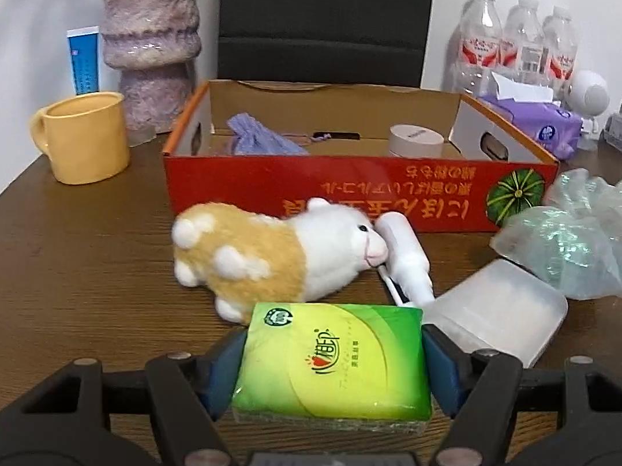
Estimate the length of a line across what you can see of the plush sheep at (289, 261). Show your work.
True size ≈ 13.9 cm
Opposite edges: (174, 264), (388, 259)
Size in the image = √((388 - 174)² + (264 - 259)²) = 214 px
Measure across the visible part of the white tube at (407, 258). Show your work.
True size ≈ 2.7 cm
Opposite edges: (387, 268), (423, 251)
Size in the image = √((423 - 387)² + (268 - 251)²) = 40 px
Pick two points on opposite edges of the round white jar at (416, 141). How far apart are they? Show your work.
True size ≈ 5.5 cm
Opposite edges: (388, 139), (444, 144)
Size in the image = √((444 - 388)² + (144 - 139)²) = 56 px
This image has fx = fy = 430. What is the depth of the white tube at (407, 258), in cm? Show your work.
Depth = focal length · true size / size in the image = 430 · 2.7 / 40 = 29.0 cm
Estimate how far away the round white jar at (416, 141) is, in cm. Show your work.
Depth = focal length · true size / size in the image = 430 · 5.5 / 56 = 42.2 cm
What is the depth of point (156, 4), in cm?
42.9
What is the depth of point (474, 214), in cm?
35.5
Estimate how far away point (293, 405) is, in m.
0.124
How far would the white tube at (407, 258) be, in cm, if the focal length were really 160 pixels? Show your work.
Depth = focal length · true size / size in the image = 160 · 2.7 / 40 = 10.8 cm
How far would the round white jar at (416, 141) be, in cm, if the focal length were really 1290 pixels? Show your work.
Depth = focal length · true size / size in the image = 1290 · 5.5 / 56 = 126.7 cm
